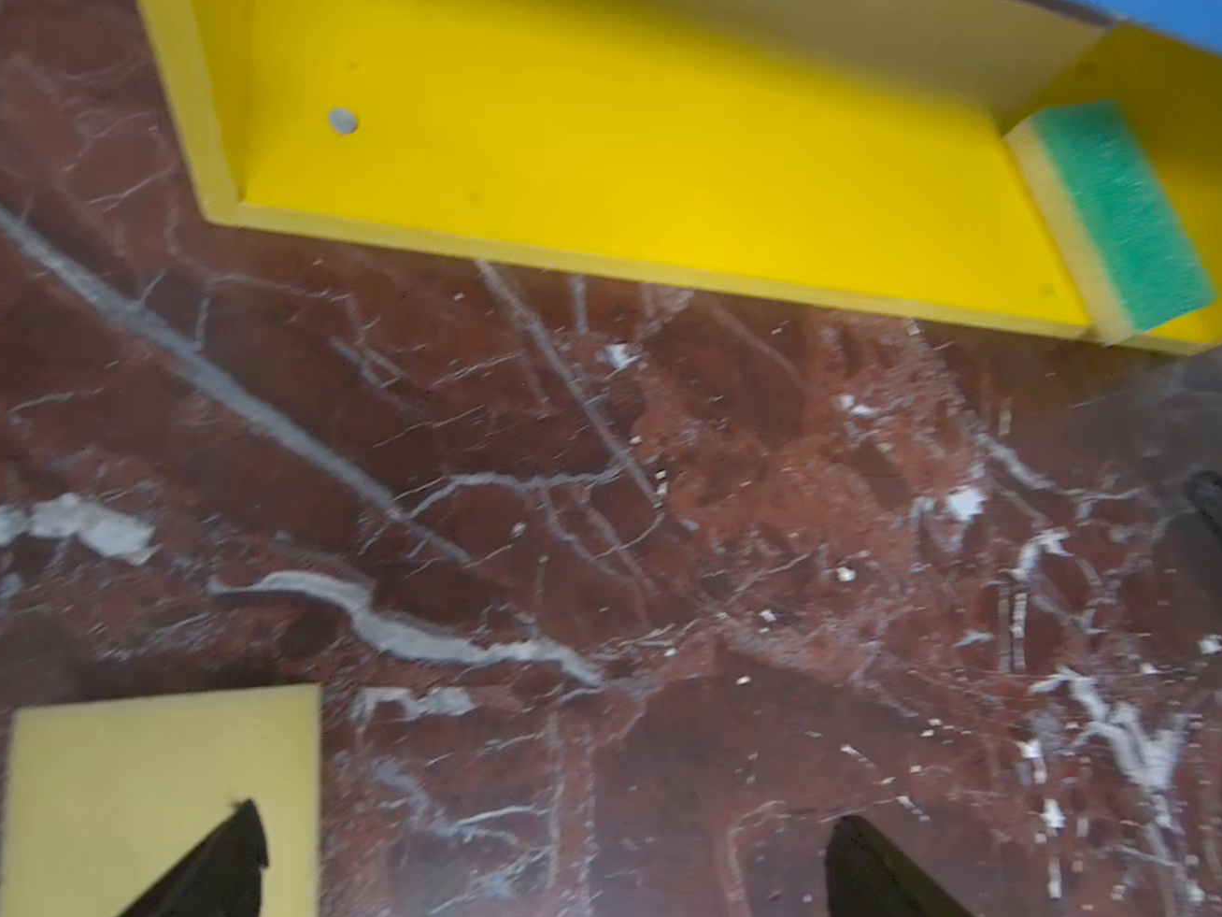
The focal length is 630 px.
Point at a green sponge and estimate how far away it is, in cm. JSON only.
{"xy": [1089, 175], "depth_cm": 31.6}
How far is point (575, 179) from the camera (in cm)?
24.8
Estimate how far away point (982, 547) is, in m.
0.282
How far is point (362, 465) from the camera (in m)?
0.209
